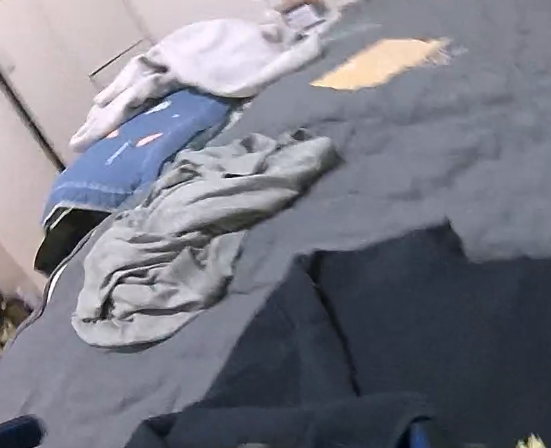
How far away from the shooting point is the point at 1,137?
1807 mm

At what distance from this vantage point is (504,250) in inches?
11.79

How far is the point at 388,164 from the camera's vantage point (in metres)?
0.461

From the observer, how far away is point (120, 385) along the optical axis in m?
0.397

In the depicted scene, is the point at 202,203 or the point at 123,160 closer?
the point at 202,203

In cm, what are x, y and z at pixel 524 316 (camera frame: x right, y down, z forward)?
(12.3, 4.4, 23.0)

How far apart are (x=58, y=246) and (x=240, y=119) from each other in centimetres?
48.8

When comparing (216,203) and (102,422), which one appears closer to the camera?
(102,422)

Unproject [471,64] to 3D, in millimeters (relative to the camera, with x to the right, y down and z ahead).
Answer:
(235, -207, 590)

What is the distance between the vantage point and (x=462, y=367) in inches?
8.81

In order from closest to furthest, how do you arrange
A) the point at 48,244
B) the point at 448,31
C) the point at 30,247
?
1. the point at 448,31
2. the point at 48,244
3. the point at 30,247

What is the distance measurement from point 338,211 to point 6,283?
1.973m

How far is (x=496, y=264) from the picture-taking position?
0.275m

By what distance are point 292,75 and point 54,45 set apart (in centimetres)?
150.8

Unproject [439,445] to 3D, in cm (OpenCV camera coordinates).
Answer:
(3.4, 4.7, 9.8)

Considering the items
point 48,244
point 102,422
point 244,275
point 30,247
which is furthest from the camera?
point 30,247

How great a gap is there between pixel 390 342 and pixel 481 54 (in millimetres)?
495

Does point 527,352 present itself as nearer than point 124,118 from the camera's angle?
Yes

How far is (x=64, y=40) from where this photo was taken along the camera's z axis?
2022mm

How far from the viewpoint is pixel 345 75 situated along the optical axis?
796mm

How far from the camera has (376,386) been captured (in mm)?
242

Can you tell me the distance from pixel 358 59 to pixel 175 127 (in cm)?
36.6

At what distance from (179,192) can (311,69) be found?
0.519 meters
